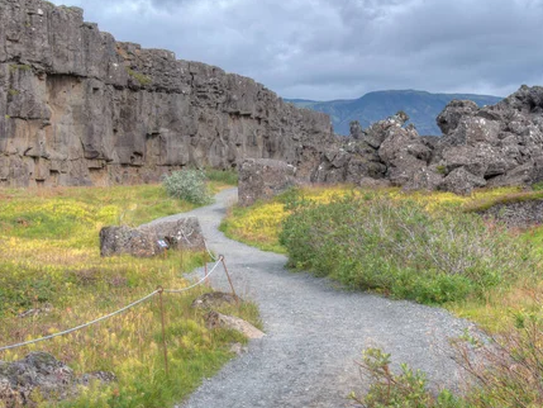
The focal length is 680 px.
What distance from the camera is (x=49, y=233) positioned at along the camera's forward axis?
28.2 m

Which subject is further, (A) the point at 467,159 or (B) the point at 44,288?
(A) the point at 467,159

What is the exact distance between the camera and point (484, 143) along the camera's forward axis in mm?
31919

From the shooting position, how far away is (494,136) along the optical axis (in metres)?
32.3

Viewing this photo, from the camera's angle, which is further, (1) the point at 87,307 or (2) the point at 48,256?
(2) the point at 48,256

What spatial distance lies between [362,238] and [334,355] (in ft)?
20.9

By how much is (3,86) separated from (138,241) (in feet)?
89.0

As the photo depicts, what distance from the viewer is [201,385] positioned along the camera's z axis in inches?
359

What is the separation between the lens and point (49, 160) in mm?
47980

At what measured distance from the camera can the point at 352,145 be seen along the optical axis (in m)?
37.8

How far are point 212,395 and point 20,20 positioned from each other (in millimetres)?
40956

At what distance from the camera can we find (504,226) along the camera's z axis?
16.5 metres

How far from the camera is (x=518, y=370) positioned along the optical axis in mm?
5927

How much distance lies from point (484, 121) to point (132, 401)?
28233 millimetres

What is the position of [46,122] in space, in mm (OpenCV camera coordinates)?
(-15653, -5676, 47553)

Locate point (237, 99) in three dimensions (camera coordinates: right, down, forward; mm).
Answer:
(-3534, -10833, 70455)

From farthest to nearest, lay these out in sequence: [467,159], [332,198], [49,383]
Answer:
[467,159] → [332,198] → [49,383]

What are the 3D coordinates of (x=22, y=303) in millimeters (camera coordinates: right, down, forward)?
(-5374, 2143, 14752)

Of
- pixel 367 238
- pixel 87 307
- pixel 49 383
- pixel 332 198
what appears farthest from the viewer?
pixel 332 198

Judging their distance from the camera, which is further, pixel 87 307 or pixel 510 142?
pixel 510 142

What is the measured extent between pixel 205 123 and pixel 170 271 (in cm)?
4987

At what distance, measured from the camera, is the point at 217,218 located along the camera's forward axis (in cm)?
3439

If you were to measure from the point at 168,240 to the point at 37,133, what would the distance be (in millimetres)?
28718
